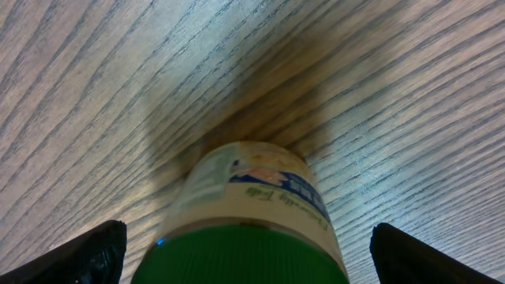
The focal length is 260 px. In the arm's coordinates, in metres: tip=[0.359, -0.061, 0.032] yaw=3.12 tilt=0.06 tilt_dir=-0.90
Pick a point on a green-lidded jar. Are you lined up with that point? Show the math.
Green-lidded jar: at (246, 233)
Where the gripper would land: (253, 180)
Gap right in the picture: about 0.000 m
Gap up in the picture: about 0.019 m (measured in the arm's xy plane; from this camera angle, the point appears below the landing spot)
Picture right, in the arm's axes = (cos(yaw), sin(yaw)) = (cos(3.12), sin(3.12)) = (-1.000, 0.022)
Picture up, in the arm's axes = (-sin(yaw), cos(yaw)) = (-0.022, -1.000)
Move = gap right * picture right + gap up * picture up = 0.000 * (-1.000, 0.022) + 0.019 * (-0.022, -1.000) = (0.000, -0.019) m
New position = tip + move = (0.359, -0.061) + (0.000, -0.019) = (0.359, -0.080) m
Length of the move = sqrt(0.000^2 + (-0.019)^2) = 0.019 m
Lined up (within 0.02 m)? 0.019 < 0.02, so yes
